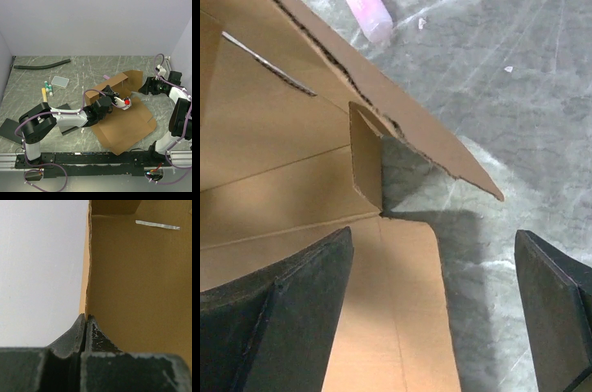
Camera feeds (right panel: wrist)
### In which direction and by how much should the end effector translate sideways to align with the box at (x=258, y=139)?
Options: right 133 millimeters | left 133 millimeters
left 133 millimeters

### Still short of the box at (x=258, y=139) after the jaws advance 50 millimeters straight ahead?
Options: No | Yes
Yes

